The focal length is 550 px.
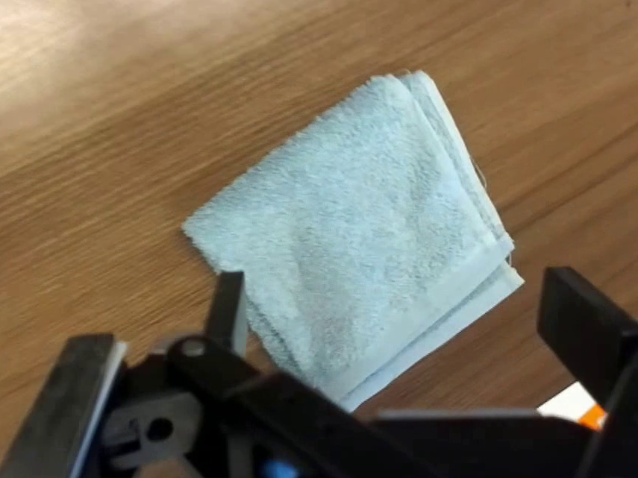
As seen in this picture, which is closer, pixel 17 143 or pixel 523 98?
pixel 17 143

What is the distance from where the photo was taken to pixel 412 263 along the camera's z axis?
0.378m

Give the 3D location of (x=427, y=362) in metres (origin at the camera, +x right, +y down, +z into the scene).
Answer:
(0.080, 0.091, 0.406)

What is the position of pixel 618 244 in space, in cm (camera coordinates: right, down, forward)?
(22.9, 0.4, 42.3)

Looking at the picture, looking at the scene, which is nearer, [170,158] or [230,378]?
[230,378]

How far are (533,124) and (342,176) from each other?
144mm

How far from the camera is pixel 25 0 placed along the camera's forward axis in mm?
292

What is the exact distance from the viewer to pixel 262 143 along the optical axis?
341 millimetres

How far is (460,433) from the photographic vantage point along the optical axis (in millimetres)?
93

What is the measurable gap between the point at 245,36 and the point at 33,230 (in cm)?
16.9

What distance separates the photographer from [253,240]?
34.5cm

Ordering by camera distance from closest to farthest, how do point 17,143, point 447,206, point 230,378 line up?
point 230,378 → point 17,143 → point 447,206

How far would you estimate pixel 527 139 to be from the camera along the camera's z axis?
15.20 inches

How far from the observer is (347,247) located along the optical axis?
0.365 meters

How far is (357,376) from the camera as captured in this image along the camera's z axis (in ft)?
1.258

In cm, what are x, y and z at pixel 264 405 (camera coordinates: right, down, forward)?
(-0.9, 2.7, 8.9)

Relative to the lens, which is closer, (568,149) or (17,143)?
(17,143)

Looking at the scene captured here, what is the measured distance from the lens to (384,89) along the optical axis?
341 mm

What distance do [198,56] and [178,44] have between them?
0.042 feet

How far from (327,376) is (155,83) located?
0.220 metres

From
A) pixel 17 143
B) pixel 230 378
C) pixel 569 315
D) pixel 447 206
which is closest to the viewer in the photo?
pixel 230 378

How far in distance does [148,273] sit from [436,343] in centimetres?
20.6

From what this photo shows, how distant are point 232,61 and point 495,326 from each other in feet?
0.873
